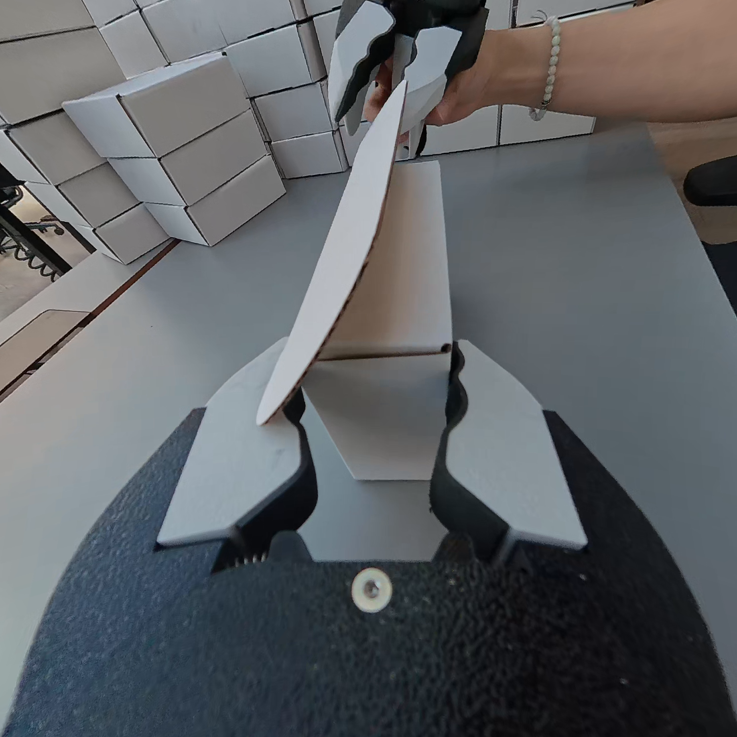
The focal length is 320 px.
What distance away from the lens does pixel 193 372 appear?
0.925ft

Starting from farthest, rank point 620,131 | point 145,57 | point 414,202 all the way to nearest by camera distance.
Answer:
point 145,57
point 620,131
point 414,202

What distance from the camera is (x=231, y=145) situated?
0.416 metres

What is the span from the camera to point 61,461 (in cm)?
25.2

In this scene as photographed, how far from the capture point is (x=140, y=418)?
262mm

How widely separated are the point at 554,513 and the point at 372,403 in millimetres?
73

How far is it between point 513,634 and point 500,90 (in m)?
0.404

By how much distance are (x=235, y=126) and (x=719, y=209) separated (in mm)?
1693

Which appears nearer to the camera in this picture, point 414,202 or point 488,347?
point 414,202

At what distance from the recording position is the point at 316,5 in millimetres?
371

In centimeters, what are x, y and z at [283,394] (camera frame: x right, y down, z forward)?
(-2.2, 0.7, 8.5)

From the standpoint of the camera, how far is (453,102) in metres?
0.275

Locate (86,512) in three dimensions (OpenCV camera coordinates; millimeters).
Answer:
(-186, 96, 217)

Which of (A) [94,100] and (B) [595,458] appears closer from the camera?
(B) [595,458]

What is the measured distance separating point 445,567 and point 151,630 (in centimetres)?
4.3

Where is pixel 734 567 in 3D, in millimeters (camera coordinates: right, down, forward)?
(147, 80, 126)

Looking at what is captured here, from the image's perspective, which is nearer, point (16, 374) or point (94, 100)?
point (94, 100)

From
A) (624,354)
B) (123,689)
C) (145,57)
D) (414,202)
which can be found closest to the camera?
(123,689)

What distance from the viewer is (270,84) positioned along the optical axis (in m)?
0.433

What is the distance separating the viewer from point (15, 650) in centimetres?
17.3

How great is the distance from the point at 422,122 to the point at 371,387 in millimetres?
221

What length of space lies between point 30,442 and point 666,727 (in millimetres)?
396

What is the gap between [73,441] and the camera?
0.264 meters
